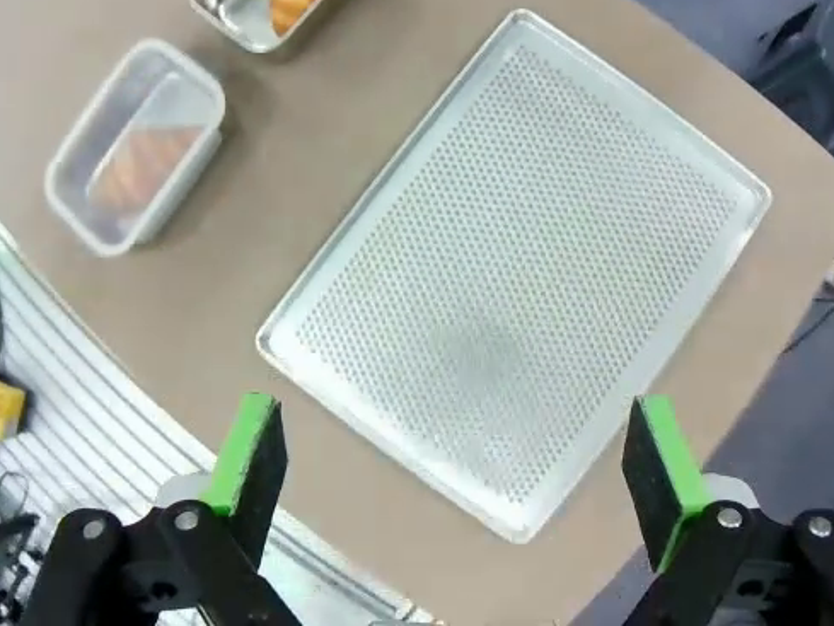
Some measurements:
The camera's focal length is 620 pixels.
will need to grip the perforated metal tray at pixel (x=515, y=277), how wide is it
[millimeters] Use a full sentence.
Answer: The true width of the perforated metal tray at pixel (x=515, y=277) is 408 mm.
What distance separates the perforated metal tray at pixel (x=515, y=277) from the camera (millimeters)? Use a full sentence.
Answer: Relative to the camera, the perforated metal tray at pixel (x=515, y=277) sits at a depth of 548 mm.
